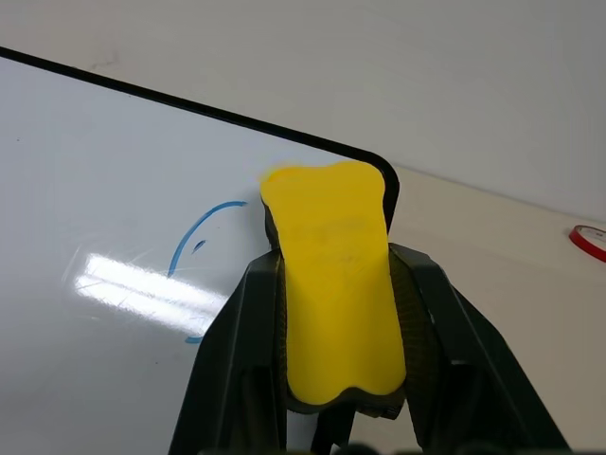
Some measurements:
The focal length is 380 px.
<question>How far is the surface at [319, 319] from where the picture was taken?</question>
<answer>90 mm</answer>
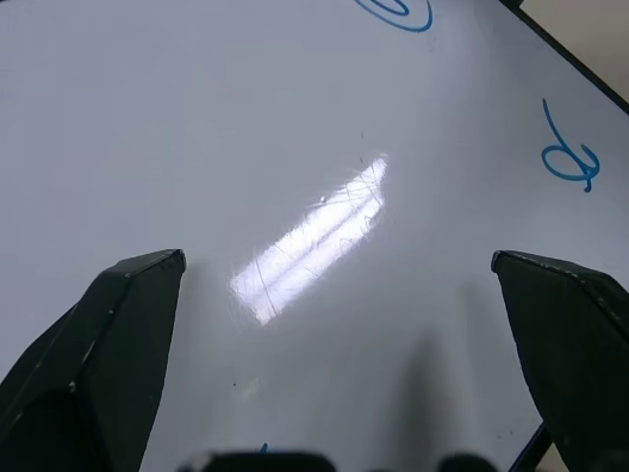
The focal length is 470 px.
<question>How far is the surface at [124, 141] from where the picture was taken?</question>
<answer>126 mm</answer>
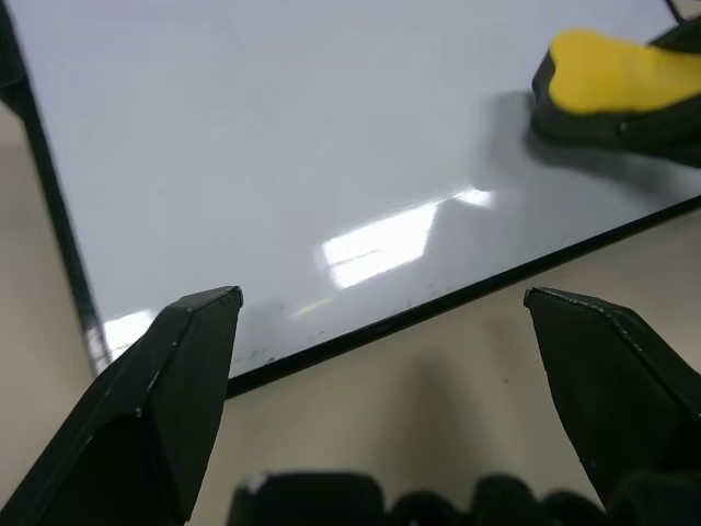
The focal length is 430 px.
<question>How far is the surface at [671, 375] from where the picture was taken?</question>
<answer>63 mm</answer>
